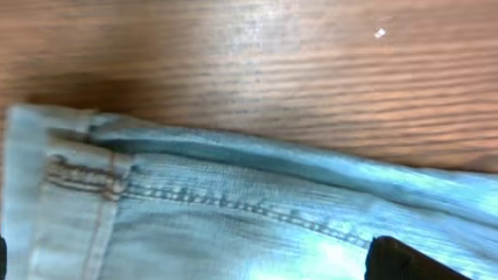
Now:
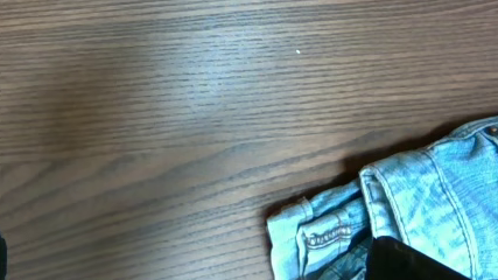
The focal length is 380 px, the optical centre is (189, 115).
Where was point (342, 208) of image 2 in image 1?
hidden
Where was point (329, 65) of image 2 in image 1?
[426, 55]
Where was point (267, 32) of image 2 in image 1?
[334, 1]
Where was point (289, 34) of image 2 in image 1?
[368, 5]
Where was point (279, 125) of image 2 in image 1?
[343, 144]
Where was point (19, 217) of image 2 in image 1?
out of view
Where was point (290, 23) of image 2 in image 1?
out of view
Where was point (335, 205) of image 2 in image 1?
hidden
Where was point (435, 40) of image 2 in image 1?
out of view
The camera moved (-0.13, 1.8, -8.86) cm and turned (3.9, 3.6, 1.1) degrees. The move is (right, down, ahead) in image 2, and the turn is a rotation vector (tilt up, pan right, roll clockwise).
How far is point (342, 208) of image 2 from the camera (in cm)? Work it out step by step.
In image 1: hidden, so can't triangulate
Depth by eye: about 27.3 cm
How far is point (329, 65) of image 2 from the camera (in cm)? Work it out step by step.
In image 1: (426, 55)
Lens distortion: small
Without the rotation = (426, 55) rotated by (-3.9, -3.6, -1.1) degrees = (391, 79)
Parallax in x = 391 - 329 = 62 px
Pixels from centre = 391 - 189 = 202 px
Depth = (focal length * move right - pixels from centre * move ahead) / parallax = (380 * (-0.13) - 202 * (-8.86)) / 62 = (-49.4 - (-1789.72)) / 62 = 1740.32 / 62 = 28.1 cm
